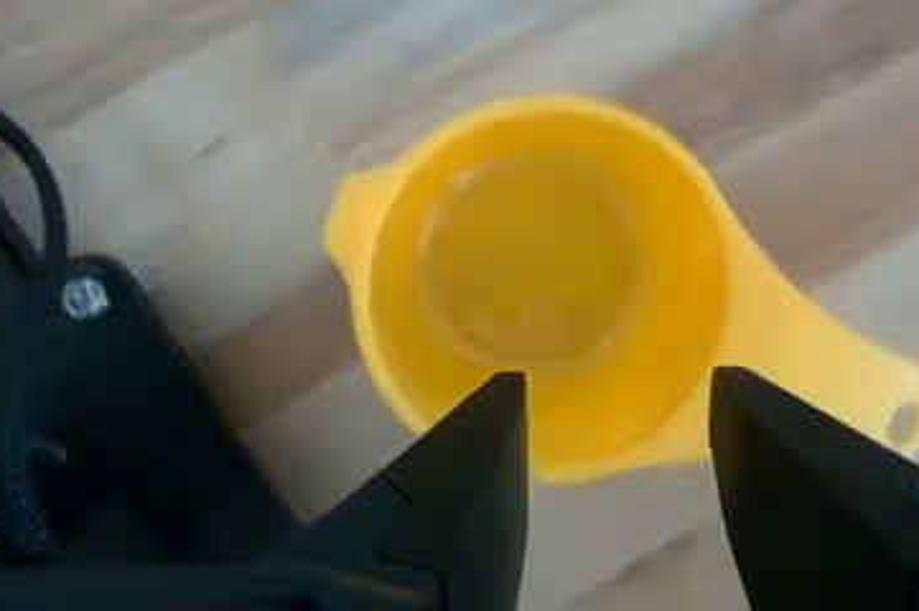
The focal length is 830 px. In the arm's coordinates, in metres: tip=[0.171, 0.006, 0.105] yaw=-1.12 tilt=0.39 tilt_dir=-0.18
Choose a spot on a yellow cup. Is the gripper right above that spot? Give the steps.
Yellow cup: pixel (548, 281)
Going straight down, the gripper lands at: (487, 322)
Gap right in the image ≈ 0.016 m
Gap up in the image ≈ 0.010 m
Image right, in the arm's axes = (cos(yaw), sin(yaw)) = (cos(-1.12), sin(-1.12)) = (0.436, -0.900)
Image up, in the arm's axes = (-sin(yaw), cos(yaw)) = (0.900, 0.436)
Move = gap right × image right + gap up × image up = 0.016 × (0.436, -0.900) + 0.010 × (0.900, 0.436) = (0.016, -0.010) m
New position = tip + move = (0.171, 0.006) + (0.016, -0.010) = (0.187, -0.004) m
Distance to move = √(0.016² + (-0.010)²) = 0.019 m
Lined up (within 0.02 m)? 0.019 < 0.02, so yes
